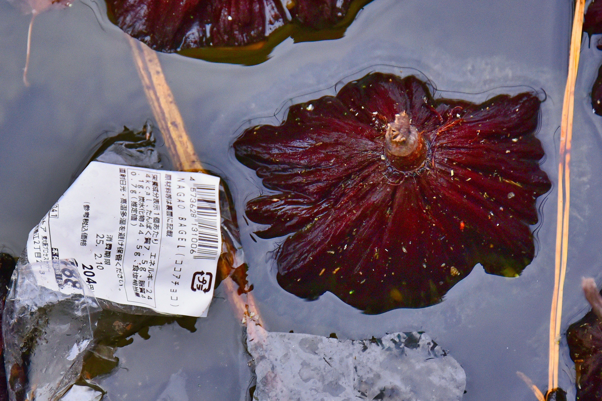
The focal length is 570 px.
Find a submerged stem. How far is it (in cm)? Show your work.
Pixel: (28, 49)
Edge pixels: (25, 85), (34, 9)
Size in the image = √((34 - 25)² + (85 - 9)²) = 77 px
Physical size ≈ 3.1 cm
Depth = focal length × physical size / size in the image = 570 × 3.1 / 77 = 22.9 cm
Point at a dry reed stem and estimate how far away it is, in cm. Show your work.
Pixel: (179, 145)
Edge pixels: (128, 35), (258, 323)
Size in the image = √((258 - 128)² + (323 - 35)²) = 316 px
Physical size ≈ 13.2 cm
Depth = focal length × physical size / size in the image = 570 × 13.2 / 316 = 23.8 cm
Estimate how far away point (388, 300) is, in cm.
23.3
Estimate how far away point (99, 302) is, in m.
0.227
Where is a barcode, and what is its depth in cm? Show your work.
Pixel: (206, 222)
Edge pixels: (205, 184), (207, 258)
Size in the image = √((207 - 205)² + (258 - 184)²) = 74 px
Physical size ≈ 3.0 cm
Depth = focal length × physical size / size in the image = 570 × 3.0 / 74 = 23.1 cm
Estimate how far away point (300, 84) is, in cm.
23.8
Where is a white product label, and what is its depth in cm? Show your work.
Pixel: (137, 235)
Edge pixels: (41, 221), (220, 250)
Size in the image = √((220 - 41)² + (250 - 221)²) = 181 px
Physical size ≈ 7.1 cm
Depth = focal length × physical size / size in the image = 570 × 7.1 / 181 = 22.4 cm
